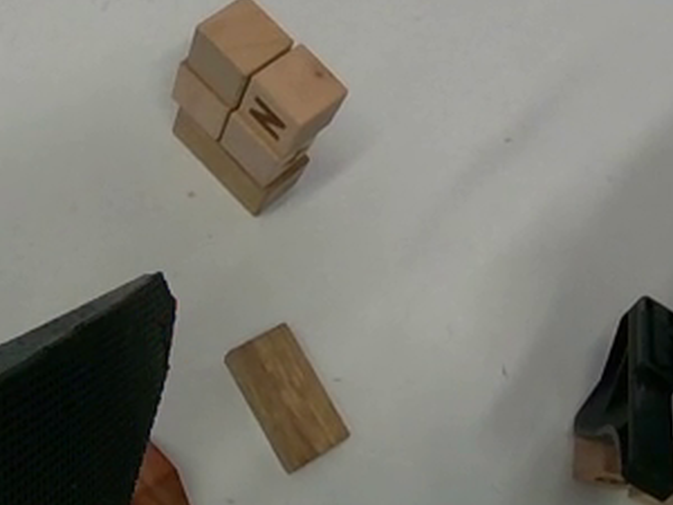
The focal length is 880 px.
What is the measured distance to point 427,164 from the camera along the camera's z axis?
479mm

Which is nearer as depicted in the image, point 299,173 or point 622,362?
point 622,362

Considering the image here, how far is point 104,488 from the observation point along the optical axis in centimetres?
12.9

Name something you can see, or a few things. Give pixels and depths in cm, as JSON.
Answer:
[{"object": "tower", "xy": [256, 102], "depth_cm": 37.1}]

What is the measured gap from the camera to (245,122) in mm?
387

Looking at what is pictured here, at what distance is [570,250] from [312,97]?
19.6 cm

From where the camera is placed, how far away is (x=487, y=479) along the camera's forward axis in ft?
1.40

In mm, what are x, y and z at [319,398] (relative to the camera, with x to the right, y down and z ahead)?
(-7, 65, 402)

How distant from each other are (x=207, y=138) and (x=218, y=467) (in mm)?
149

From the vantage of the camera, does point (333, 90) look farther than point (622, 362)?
No

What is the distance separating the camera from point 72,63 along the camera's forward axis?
44.0 centimetres

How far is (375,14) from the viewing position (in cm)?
50.5

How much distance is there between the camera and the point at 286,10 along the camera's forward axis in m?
0.49

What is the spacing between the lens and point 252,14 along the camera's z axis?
374mm

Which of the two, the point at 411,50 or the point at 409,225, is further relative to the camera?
the point at 411,50

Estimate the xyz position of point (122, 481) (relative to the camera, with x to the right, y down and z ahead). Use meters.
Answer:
(-0.031, 0.033, 0.136)

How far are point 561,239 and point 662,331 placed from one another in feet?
0.40

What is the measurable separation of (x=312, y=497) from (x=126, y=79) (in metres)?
0.22
